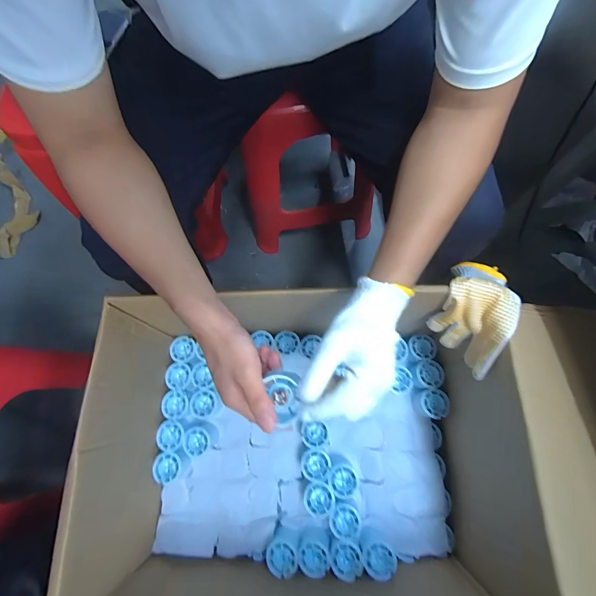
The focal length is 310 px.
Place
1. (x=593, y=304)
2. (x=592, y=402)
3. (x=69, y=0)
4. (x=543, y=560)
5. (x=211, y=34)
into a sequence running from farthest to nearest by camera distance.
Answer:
(x=593, y=304) > (x=592, y=402) > (x=543, y=560) > (x=211, y=34) > (x=69, y=0)

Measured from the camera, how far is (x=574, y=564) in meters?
0.333

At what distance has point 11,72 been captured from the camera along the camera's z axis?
0.244 meters

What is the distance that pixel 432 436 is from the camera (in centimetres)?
63.2

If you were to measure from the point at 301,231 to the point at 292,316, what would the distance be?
405mm

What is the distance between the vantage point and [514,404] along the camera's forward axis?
0.399 meters

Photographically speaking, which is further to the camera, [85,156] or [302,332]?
[302,332]

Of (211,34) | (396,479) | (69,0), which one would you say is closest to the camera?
(69,0)

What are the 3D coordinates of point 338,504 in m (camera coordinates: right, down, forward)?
(0.074, 0.376, 0.557)

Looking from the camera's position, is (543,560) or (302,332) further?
(302,332)

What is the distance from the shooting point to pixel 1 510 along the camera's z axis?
47.2 centimetres

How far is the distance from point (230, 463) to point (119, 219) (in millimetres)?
532

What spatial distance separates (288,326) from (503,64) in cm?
51.7

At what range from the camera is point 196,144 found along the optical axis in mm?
428

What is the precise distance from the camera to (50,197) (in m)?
1.138

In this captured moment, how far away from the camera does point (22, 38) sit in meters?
0.221

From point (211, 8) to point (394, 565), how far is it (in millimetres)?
786

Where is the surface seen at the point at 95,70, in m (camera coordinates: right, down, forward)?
(-0.172, -0.193, 0.260)

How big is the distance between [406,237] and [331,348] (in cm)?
14.5

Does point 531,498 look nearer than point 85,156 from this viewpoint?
No

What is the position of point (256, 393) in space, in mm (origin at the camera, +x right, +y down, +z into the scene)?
(-39, 91, 291)

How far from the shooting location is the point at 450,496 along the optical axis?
58.7 cm

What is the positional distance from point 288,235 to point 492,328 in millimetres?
679
